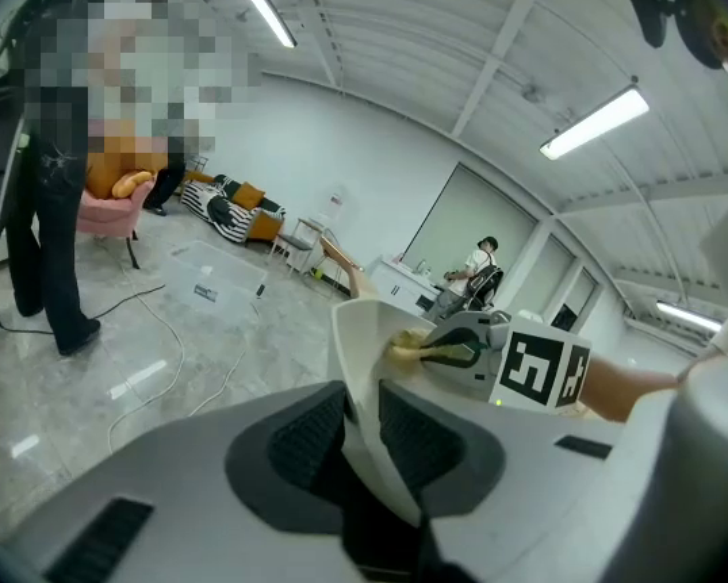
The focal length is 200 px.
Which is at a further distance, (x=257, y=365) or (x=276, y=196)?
(x=276, y=196)

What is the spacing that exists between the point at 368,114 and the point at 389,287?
8.460ft

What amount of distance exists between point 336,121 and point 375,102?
64.3 cm

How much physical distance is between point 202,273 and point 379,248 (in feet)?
7.299

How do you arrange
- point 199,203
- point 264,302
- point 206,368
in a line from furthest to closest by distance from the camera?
point 199,203 → point 264,302 → point 206,368

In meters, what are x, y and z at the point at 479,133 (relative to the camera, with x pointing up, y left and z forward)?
(2.068, -1.543, 2.065)

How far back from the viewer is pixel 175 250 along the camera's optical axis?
1008mm

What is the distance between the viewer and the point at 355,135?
2.516 metres

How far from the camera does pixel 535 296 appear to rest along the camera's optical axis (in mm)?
2767

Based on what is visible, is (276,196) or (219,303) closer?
(219,303)

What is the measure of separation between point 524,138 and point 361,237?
2.436m

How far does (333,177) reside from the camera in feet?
8.747

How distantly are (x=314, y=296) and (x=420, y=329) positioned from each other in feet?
6.921

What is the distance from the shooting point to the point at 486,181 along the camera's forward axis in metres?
2.545

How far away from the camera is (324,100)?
7.923 ft

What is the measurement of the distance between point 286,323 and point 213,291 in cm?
62.8

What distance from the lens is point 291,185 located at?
2.729 m

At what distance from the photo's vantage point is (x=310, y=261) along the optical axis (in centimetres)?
269.0

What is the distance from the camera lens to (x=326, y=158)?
2.614 metres

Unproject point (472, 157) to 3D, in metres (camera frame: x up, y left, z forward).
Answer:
(1.937, -1.603, 2.448)

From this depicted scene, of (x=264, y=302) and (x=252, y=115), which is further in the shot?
(x=252, y=115)

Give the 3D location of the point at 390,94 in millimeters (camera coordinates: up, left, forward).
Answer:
(2800, -398, 2182)

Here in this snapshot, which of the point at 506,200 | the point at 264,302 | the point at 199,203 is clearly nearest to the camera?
the point at 264,302
